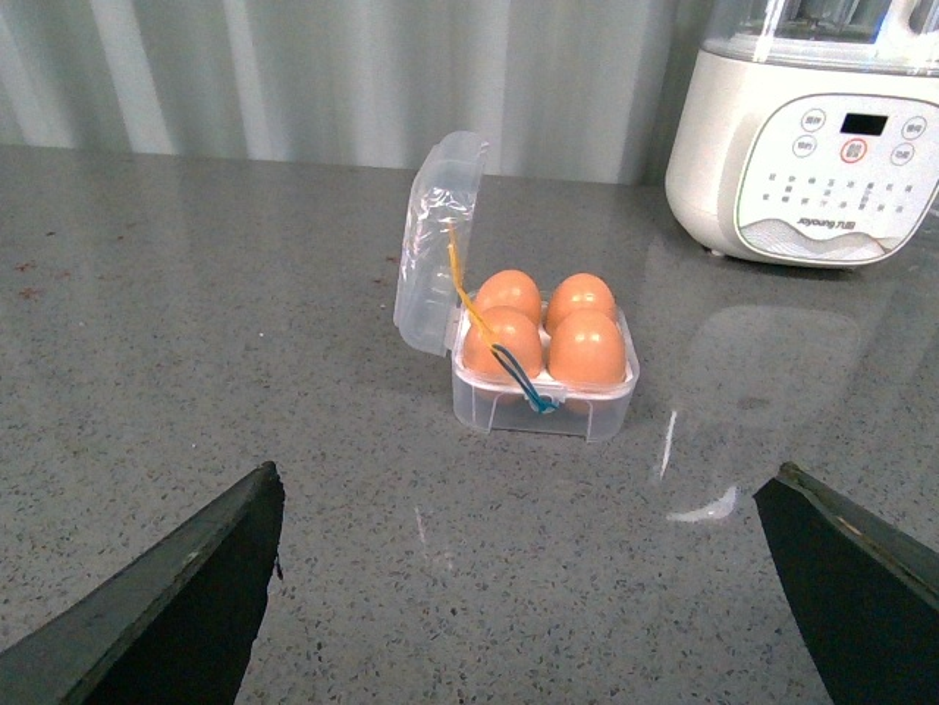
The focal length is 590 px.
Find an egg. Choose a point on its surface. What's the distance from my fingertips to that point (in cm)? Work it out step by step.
Where the fingertips would meet: at (520, 485), depth ≈ 10.2 cm
Egg: at (581, 293), depth ≈ 33.7 cm
Ahead = object depth - fingertip depth = 33.7 - 10.2 = 23.5 cm
Right of the fingertips ≈ 5.6 cm
Down from the fingertips ≈ -6.1 cm
Straight-line distance = √(ahead² + right² + down²) = √(23.5² + 5.6² + (-6.1)²) = 24.9 cm
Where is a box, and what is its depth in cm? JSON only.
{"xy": [432, 322], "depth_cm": 29.7}
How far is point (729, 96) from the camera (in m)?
0.479
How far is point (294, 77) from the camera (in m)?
0.709
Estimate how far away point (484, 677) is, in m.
0.205
